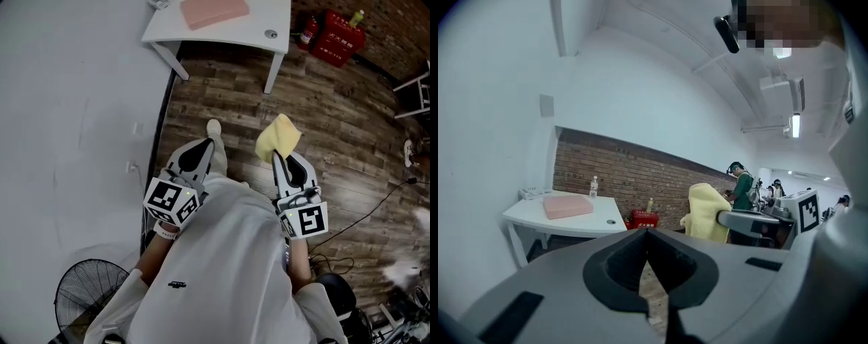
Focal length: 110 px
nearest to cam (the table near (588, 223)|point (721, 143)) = table near (588, 223)
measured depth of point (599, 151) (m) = 1.24
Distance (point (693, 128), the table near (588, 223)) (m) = 1.87
